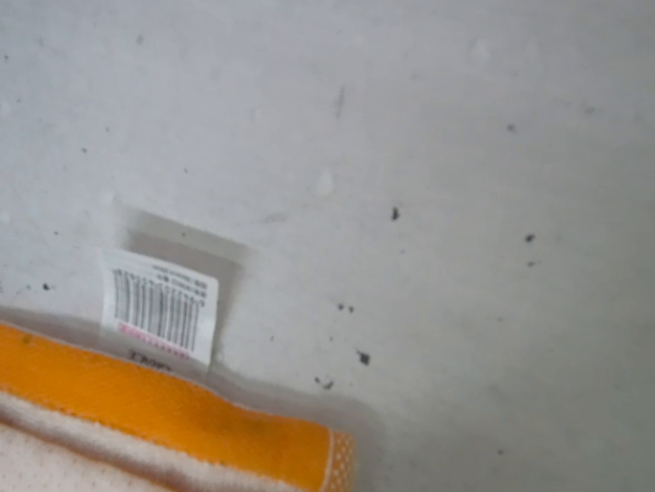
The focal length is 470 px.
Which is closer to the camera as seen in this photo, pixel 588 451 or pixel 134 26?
pixel 588 451

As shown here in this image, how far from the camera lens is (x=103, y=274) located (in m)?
0.111

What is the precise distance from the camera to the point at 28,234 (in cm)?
11.5

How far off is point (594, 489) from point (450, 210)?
5.8 cm

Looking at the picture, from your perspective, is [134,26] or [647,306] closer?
[647,306]

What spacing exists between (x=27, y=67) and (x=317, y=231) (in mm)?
84

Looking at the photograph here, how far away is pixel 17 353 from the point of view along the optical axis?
0.108m

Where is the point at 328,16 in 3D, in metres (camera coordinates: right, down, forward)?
(-0.001, -0.044, 0.108)

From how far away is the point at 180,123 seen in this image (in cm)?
11.1

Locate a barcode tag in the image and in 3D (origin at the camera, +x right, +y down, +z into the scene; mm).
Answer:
(159, 310), at (-40, 15, 108)

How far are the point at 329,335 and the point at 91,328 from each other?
6.0 centimetres

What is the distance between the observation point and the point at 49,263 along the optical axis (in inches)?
4.48

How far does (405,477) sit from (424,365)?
2.3 cm

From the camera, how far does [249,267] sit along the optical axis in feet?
0.348

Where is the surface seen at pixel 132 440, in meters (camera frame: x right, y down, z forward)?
(-0.045, 0.042, 0.101)

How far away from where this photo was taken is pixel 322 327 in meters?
0.103

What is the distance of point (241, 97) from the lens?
110 mm
